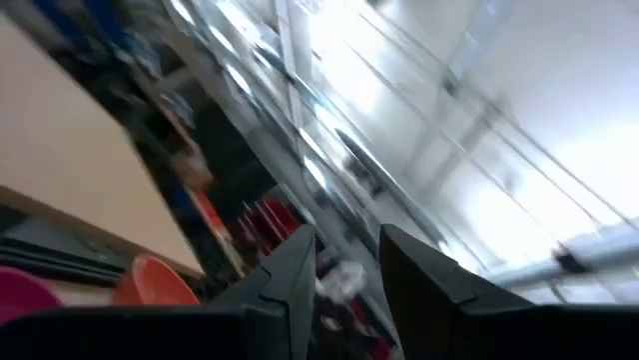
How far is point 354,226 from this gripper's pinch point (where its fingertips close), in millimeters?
5383

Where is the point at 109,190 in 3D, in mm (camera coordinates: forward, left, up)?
(761, 505, -17)

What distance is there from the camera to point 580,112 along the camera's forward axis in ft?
7.017

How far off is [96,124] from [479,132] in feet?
9.259

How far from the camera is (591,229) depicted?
259.4 centimetres

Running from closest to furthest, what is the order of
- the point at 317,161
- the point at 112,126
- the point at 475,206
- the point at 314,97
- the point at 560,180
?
1. the point at 112,126
2. the point at 560,180
3. the point at 475,206
4. the point at 314,97
5. the point at 317,161

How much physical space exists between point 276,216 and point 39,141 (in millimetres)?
4264

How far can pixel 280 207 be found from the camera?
486.4 cm

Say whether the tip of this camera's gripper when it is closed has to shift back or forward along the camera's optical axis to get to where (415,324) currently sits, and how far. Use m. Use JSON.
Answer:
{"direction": "back", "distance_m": 0.033}

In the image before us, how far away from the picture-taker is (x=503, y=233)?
11.090ft

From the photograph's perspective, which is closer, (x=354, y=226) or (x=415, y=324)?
(x=415, y=324)

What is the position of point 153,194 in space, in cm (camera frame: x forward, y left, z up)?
(112.9, 59.3, -4.0)

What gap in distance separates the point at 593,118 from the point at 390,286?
2713mm

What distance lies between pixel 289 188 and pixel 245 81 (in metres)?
1.926

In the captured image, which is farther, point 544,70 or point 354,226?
point 354,226

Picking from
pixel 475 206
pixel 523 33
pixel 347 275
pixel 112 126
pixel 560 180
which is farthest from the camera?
pixel 475 206

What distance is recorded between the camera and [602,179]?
7.483 ft

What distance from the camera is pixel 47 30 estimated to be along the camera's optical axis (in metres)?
3.345

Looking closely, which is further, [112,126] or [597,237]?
[597,237]

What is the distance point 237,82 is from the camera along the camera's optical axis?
5410mm

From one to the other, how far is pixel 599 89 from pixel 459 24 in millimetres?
1027

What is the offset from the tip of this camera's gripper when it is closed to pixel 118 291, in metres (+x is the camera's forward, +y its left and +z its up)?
(0.343, 0.298, -0.134)

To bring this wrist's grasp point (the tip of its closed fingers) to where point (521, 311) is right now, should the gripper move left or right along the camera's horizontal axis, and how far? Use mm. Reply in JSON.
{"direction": "right", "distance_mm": 17}

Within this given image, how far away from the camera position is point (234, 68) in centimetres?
531.6

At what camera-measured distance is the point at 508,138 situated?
8.770 ft

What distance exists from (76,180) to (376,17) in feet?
9.796

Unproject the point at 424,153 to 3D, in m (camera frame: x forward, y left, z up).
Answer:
(3.597, -1.143, 0.330)
